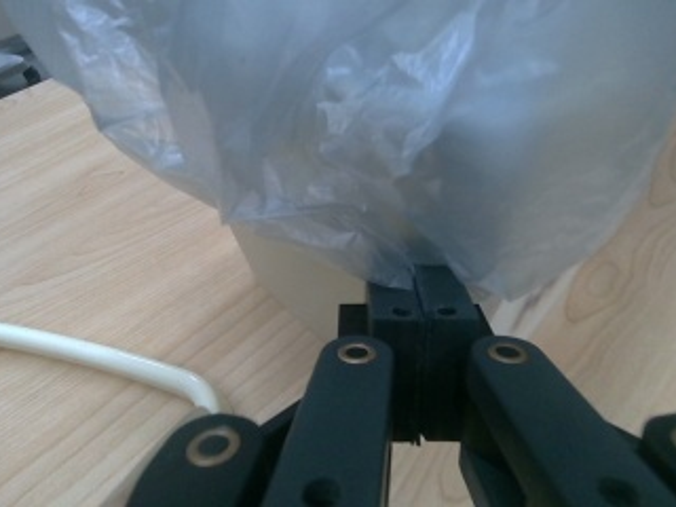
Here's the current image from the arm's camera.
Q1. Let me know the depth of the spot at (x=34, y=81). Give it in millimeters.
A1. 1670 mm or so.

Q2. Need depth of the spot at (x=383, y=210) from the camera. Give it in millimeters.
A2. About 94 mm.

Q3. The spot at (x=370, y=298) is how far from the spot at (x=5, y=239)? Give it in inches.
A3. Roughly 11.4 in in a straight line.

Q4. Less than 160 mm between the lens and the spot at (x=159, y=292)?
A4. nope

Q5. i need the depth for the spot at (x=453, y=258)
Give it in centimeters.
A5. About 10.7 cm.

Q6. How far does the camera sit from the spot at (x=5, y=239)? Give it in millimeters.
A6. Roughly 288 mm.

